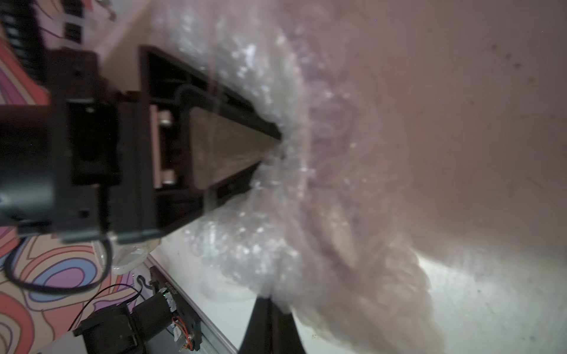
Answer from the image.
Would you say the spot at <125, 166> lies more than 3 centimeters from where the camera is? Reply YES or NO. YES
Looking at this photo, what's the depth of the spot at <286, 290> (cm)? Answer in a sentence. The spot at <286, 290> sits 9 centimeters from the camera.
please estimate depth for the spot at <74, 227>
Use cm. Answer in a sentence. Seen from the camera, the spot at <74, 227> lies at a depth of 7 centimeters.
What's the depth of the spot at <143, 80> in this frame (cm)? Answer in a sentence. The camera is separated from the spot at <143, 80> by 8 centimeters.
I want to know how far the spot at <444, 16> is from the camera. Use cm. Answer in a sentence. In camera coordinates, the spot at <444, 16> has a depth of 10 centimeters.
Along the viewing direction, how far away is the spot at <277, 325> (cm)? Answer in a sentence. The camera sees the spot at <277, 325> at a depth of 7 centimeters.
i need the depth for the spot at <422, 269>
Use cm. Answer in a sentence. The scene depth at the spot at <422, 269> is 12 centimeters.
